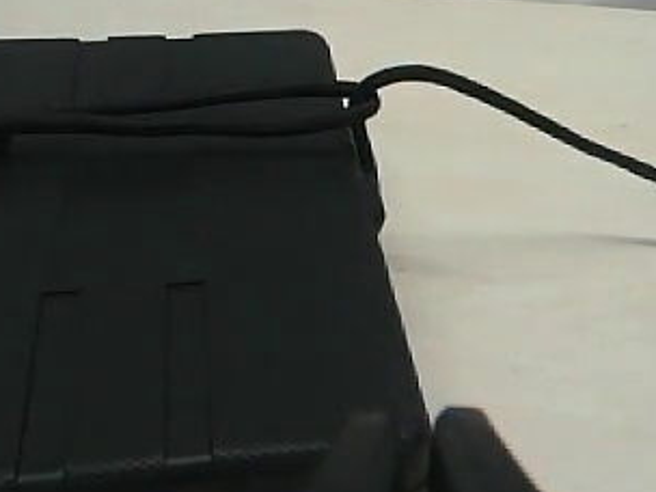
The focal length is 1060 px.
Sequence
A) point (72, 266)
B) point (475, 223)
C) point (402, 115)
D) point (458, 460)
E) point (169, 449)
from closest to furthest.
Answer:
point (458, 460)
point (169, 449)
point (72, 266)
point (475, 223)
point (402, 115)

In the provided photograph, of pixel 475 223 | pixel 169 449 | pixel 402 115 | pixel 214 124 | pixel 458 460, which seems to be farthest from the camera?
pixel 402 115

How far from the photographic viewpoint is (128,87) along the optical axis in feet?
1.494

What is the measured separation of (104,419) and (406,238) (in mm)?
211

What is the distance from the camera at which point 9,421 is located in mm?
295

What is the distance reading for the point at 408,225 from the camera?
1.592ft

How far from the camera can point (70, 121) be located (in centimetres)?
42.0

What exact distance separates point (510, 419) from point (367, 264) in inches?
3.20

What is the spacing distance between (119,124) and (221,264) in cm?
9.7

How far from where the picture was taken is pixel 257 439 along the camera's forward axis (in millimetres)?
290

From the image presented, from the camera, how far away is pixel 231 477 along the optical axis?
28.7 cm

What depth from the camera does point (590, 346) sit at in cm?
41.4

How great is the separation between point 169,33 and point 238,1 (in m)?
0.065

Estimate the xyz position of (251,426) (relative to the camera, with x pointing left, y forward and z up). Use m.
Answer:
(0.021, 0.294, -0.050)

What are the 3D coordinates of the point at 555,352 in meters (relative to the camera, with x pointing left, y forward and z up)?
(-0.089, 0.412, -0.042)

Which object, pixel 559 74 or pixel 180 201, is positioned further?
pixel 559 74

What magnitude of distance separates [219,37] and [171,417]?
243 millimetres

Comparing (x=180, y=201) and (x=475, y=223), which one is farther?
(x=475, y=223)

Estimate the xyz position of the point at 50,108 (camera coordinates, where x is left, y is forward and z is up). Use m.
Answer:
(0.109, 0.428, 0.054)

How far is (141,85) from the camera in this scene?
1.500 ft

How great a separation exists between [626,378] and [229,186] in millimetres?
166

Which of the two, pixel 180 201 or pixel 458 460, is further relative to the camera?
pixel 180 201

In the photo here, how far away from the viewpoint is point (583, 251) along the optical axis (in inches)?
18.39
